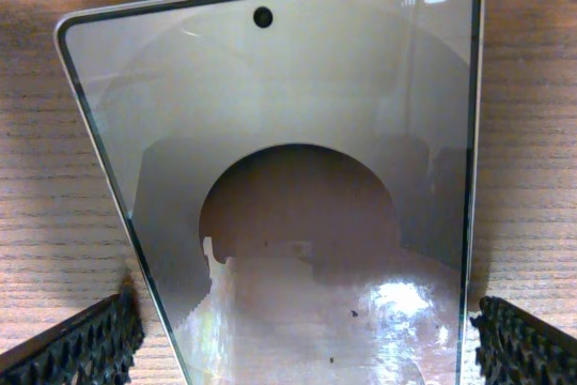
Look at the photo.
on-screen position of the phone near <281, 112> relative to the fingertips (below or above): above
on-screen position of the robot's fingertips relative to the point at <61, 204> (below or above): below
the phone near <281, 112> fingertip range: 55 mm
